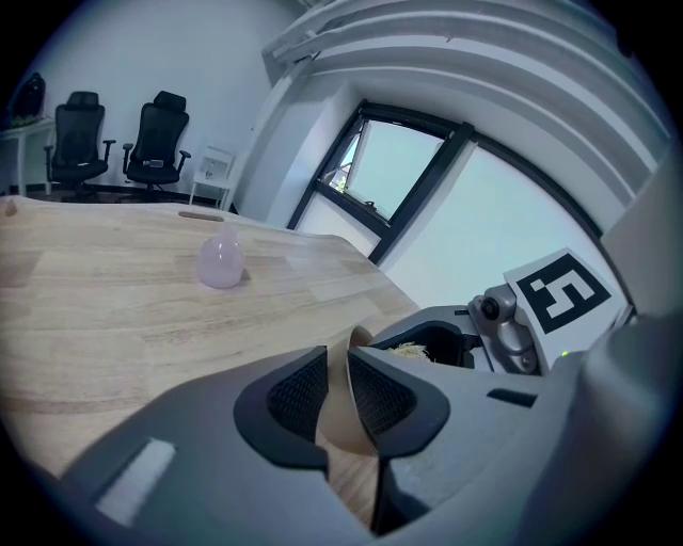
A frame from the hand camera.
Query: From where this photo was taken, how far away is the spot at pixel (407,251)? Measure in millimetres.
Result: Depth: 1026 millimetres.
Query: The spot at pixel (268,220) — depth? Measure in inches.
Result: Approximately 55.4 inches.
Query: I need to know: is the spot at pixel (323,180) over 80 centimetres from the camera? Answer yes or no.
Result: yes
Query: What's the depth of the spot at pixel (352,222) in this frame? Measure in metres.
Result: I'd say 1.238 metres.
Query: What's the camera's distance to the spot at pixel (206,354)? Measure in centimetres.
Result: 14.1 centimetres.
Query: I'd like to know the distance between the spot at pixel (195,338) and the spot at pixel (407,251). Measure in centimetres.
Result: About 109.7 centimetres, straight-line.
